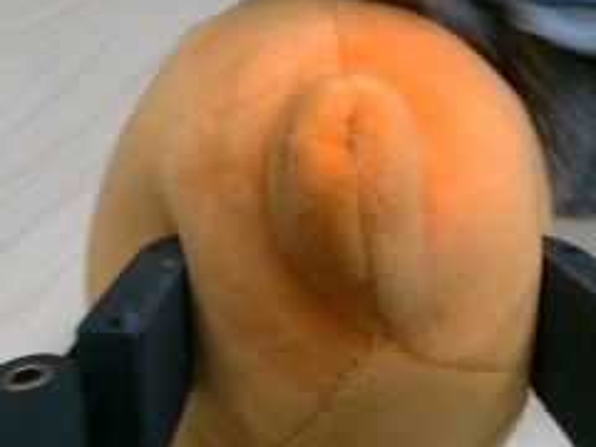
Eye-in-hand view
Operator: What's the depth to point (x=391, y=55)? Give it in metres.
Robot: 0.085
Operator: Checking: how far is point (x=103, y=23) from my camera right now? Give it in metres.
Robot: 0.369
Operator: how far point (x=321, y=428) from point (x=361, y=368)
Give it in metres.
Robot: 0.011
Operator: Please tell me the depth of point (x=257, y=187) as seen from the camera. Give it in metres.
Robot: 0.081
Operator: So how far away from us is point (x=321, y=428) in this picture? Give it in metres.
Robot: 0.078
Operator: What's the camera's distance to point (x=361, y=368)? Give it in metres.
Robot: 0.076
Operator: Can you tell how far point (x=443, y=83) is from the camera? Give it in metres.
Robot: 0.083
